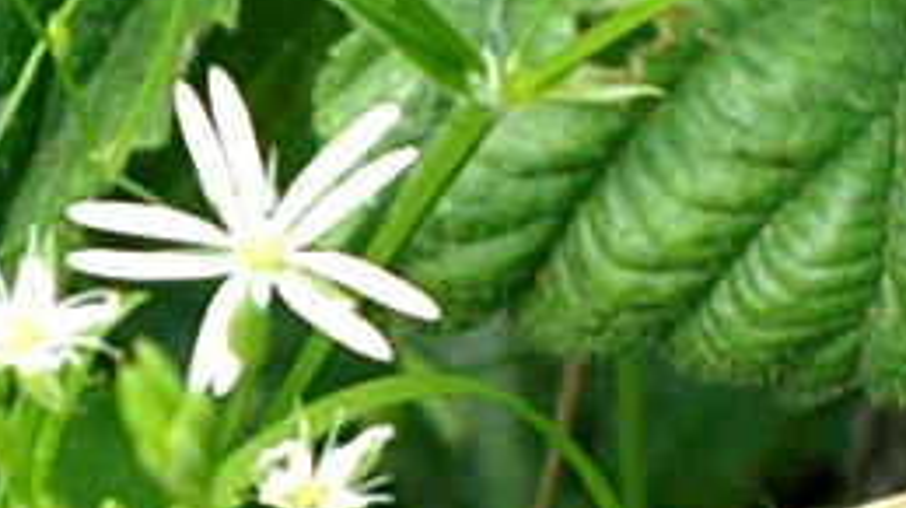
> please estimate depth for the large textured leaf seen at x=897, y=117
7.7 inches.
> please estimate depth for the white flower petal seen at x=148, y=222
6.7 inches.
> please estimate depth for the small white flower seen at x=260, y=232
6.7 inches.
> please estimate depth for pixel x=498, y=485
9.7 inches.
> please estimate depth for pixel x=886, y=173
7.6 inches.
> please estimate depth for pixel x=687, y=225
7.5 inches.
